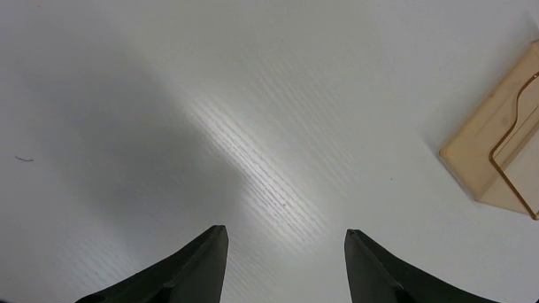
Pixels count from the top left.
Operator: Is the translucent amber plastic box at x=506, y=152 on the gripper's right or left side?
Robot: Going by the photo, right.
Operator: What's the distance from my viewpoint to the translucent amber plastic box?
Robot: The camera is 345 mm from the translucent amber plastic box.
